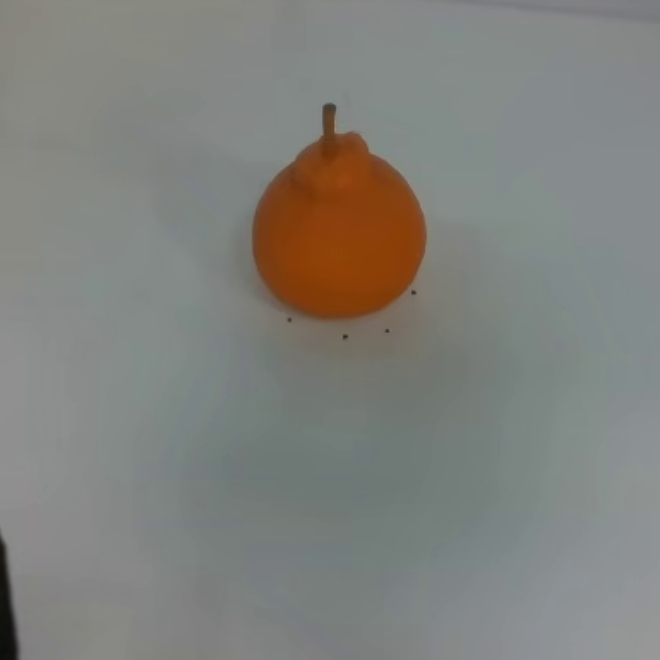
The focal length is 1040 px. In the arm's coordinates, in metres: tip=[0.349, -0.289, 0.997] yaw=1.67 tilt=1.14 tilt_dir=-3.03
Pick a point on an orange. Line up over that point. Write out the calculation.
Orange: at (338, 235)
Going straight down, the gripper lands: below the image
Gap right in the image ≈ -0.006 m
Gap up in the image ≈ 0.257 m
Image right, in the arm's axes = (cos(yaw), sin(yaw)) = (cos(1.67), sin(1.67)) = (-0.099, 0.995)
Image up, in the arm's axes = (-sin(yaw), cos(yaw)) = (-0.995, -0.099)
Move = gap right * image right + gap up * image up = -0.006 * (-0.099, 0.995) + 0.257 * (-0.995, -0.099) = (-0.255, -0.031) m
Goal = tip + move = (0.349, -0.289) + (-0.255, -0.031) = (0.094, -0.320) m
Distance to move = sqrt((-0.255)^2 + (-0.031)^2) = 0.257 m
Already lined up (within 0.02 m)? 0.257 >= 0.02, so no
